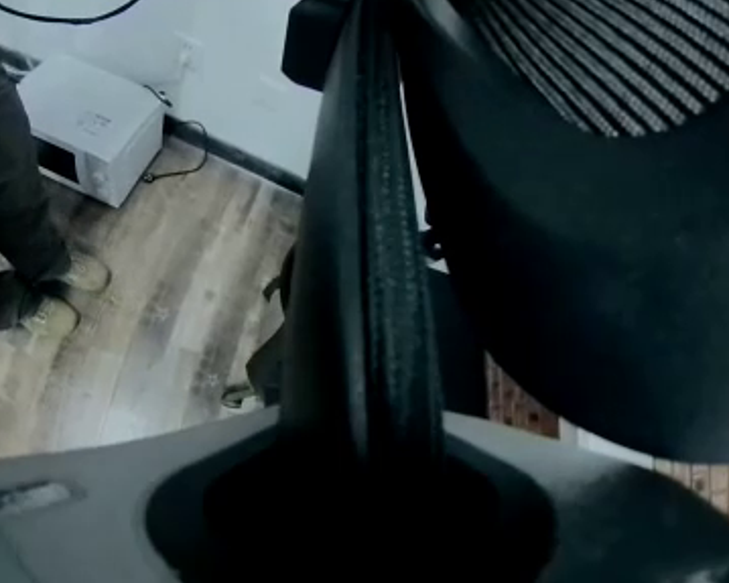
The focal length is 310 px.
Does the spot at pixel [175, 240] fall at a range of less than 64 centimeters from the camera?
No.

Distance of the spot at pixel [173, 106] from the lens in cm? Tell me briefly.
90.2 centimeters, roughly.

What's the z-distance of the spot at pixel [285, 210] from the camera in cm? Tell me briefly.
About 125.7 centimeters.

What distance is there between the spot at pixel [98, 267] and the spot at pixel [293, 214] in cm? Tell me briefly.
About 77.4 centimeters apart.

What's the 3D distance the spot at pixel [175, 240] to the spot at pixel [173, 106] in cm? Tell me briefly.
It comes to 51.3 centimeters.

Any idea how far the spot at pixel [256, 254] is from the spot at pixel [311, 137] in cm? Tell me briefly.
49.6 centimeters

